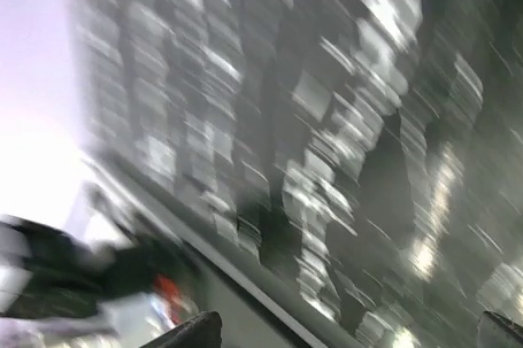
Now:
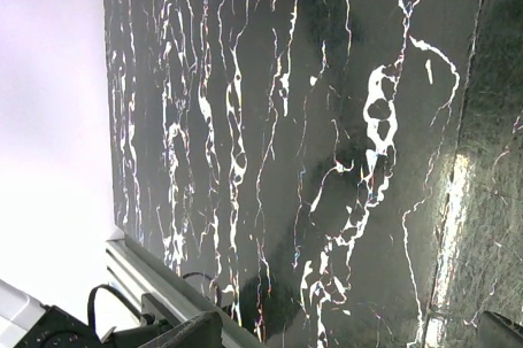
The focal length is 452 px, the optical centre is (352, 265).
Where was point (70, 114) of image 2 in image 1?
[43, 7]
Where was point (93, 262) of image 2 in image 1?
[78, 177]
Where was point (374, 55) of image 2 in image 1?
out of view
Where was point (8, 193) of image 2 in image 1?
out of view
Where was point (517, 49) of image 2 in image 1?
out of view
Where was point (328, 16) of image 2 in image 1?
out of view
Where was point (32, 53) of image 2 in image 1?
out of view
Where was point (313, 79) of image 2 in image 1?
out of view
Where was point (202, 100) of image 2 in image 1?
out of view
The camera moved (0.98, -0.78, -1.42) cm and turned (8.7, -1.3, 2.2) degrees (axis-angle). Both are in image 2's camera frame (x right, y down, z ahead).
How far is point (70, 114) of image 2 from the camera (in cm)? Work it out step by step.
In image 1: (43, 7)
Lens distortion: small
Corrected for the turn = (43, 7) rotated by (-8.7, 1.3, -2.2) degrees = (70, 105)
Disparity in y = 105 − 114 = -9 px, too small to triangulate
Depth ≈ 62.1 cm
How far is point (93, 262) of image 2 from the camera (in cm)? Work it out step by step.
In image 1: (78, 177)
Lens distortion: small
Corrected for the turn = (78, 177) rotated by (-8.7, 1.3, -2.2) degrees = (94, 257)
Disparity in y = 257 − 262 = -5 px, too small to triangulate
Depth ≈ 70.6 cm
